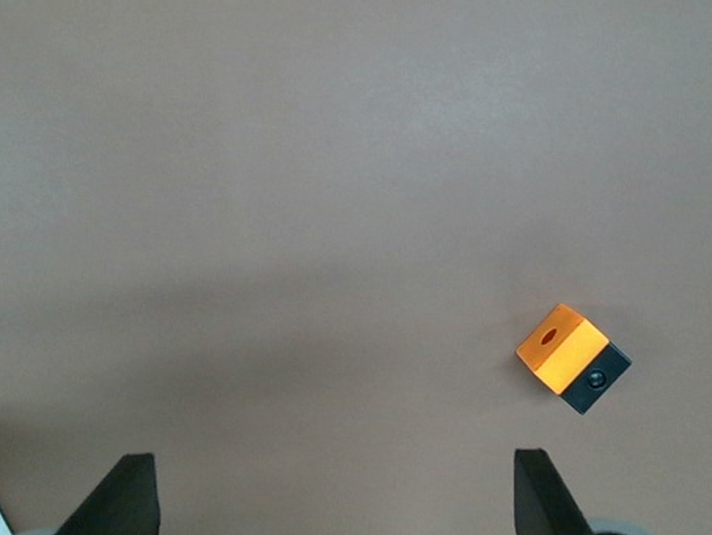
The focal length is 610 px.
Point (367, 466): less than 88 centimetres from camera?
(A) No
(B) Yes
(B)
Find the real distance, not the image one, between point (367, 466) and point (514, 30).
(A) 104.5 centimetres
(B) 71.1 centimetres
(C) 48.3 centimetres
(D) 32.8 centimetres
(C)
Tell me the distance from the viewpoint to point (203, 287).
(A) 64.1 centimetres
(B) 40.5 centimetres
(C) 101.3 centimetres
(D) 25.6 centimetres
(A)
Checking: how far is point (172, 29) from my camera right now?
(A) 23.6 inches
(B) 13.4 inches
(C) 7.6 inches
(A)
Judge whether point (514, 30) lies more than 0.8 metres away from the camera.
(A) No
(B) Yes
(A)
